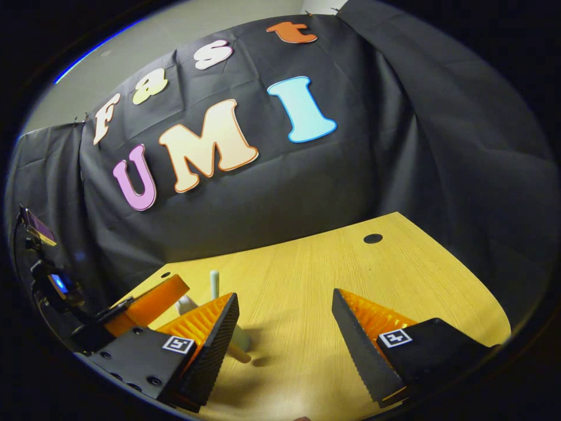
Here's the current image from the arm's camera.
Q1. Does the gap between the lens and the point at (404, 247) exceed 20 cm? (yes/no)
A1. Yes

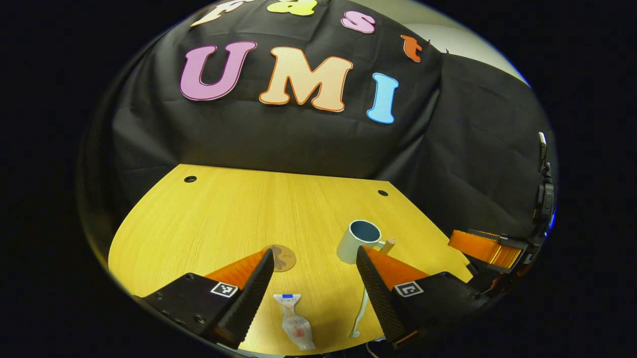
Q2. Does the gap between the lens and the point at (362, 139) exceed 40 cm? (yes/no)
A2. Yes

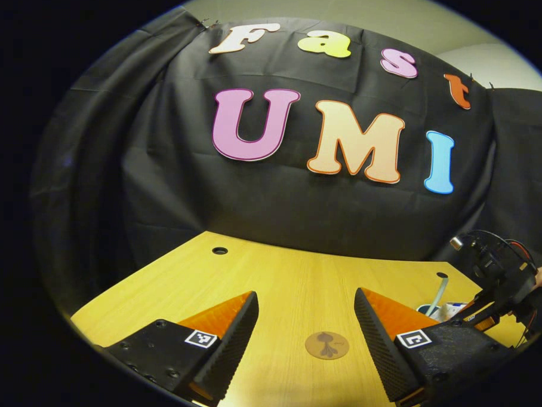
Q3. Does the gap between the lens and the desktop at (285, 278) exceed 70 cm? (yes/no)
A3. No

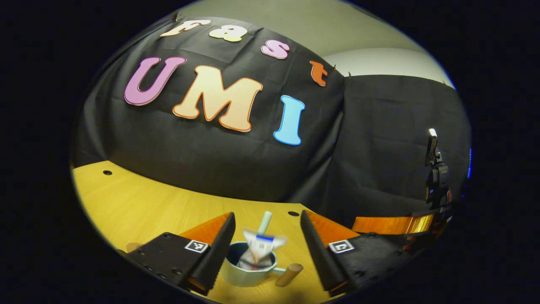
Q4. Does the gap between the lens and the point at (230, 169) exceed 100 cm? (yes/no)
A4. No

